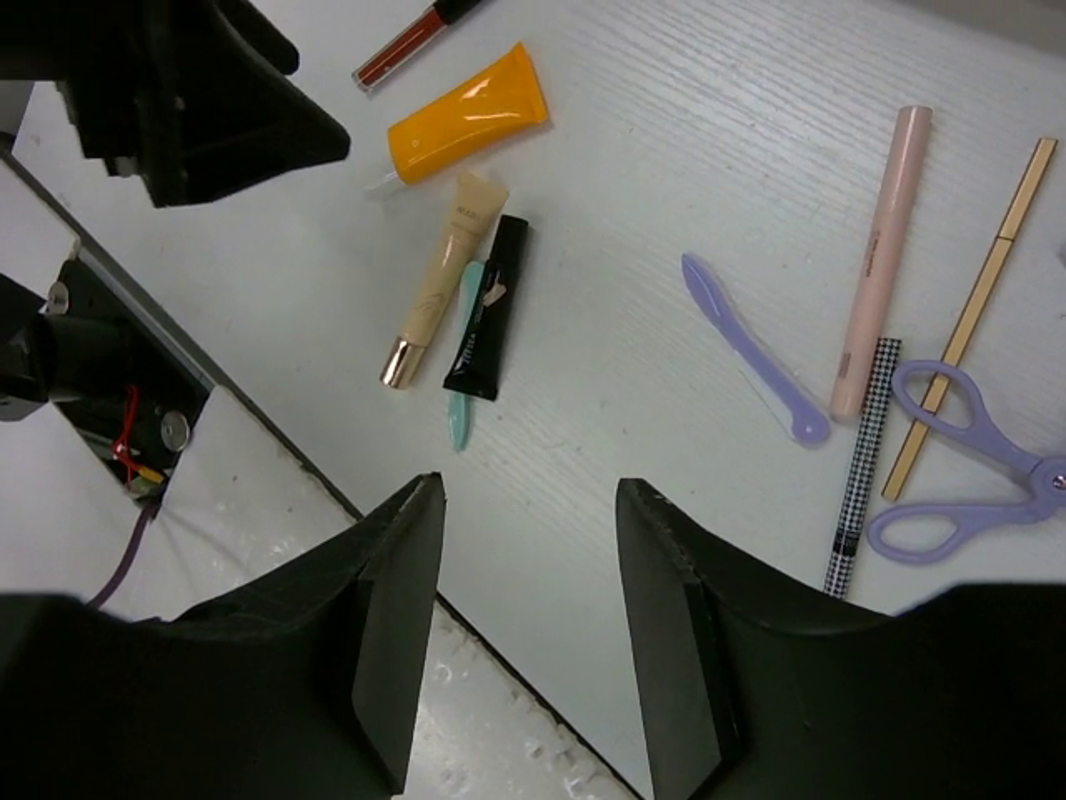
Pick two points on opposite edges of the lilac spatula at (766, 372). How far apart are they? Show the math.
Actual size ≈ 10.4 cm
Opposite edges: (681, 264), (822, 443)
Size in the image = √((822 − 681)² + (443 − 264)²) = 228 px
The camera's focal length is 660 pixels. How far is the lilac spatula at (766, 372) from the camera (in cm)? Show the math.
Depth = focal length × actual size ÷ size in the image = 660 × 10.4 ÷ 228 = 30.1 cm
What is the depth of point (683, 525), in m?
0.11
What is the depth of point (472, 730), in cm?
36.9
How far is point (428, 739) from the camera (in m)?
0.38
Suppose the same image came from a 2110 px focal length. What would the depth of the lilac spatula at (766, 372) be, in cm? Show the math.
Depth = focal length × actual size ÷ size in the image = 2110 × 10.4 ÷ 228 = 96.2 cm
